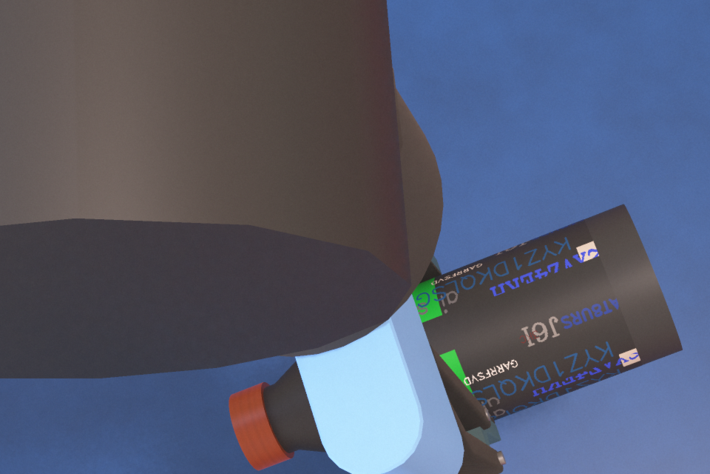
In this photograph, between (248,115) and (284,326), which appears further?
(284,326)

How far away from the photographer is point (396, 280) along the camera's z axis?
0.21m

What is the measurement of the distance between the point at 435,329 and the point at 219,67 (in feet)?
1.04

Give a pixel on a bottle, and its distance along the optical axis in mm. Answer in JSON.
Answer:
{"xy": [507, 330], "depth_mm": 489}

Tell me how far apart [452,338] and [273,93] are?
12.21 inches

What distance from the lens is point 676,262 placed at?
72.1 cm

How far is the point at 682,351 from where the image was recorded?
70.9 centimetres

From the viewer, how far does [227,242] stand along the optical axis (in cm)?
18.7

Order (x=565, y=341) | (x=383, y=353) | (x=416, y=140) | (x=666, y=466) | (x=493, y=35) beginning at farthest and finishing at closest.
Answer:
(x=493, y=35)
(x=666, y=466)
(x=565, y=341)
(x=383, y=353)
(x=416, y=140)

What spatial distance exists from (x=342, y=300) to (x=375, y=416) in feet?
0.38

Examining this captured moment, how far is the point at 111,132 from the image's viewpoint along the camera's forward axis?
0.18 meters

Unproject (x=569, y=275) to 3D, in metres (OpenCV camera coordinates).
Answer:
(0.073, 0.013, 0.488)

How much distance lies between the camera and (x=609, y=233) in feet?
1.61

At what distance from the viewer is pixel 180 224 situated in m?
0.18

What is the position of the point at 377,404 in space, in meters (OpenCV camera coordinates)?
(0.005, 0.039, 0.333)

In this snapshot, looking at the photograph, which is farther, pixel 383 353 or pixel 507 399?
pixel 507 399

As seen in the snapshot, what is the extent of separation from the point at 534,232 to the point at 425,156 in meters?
0.41

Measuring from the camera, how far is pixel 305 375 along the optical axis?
1.115ft
